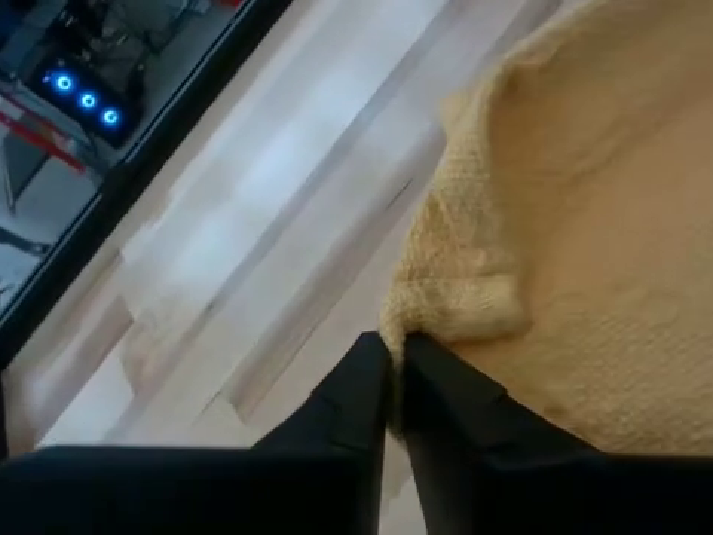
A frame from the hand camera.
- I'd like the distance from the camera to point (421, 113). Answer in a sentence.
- The estimated depth of point (421, 113) from the camera is 22.5 cm.
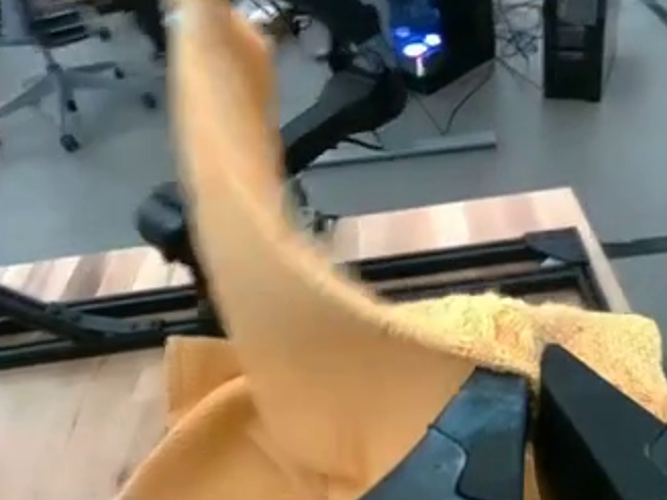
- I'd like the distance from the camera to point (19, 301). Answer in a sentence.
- The estimated depth of point (19, 301) from the camera is 73.4 cm.
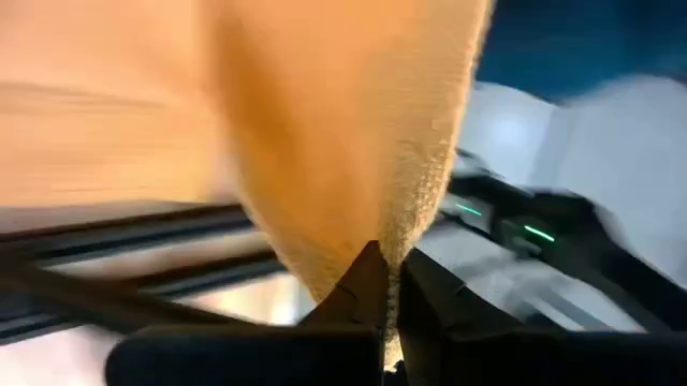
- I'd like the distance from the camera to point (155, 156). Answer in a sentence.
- The estimated depth of point (155, 156) from the camera is 26.5 cm.
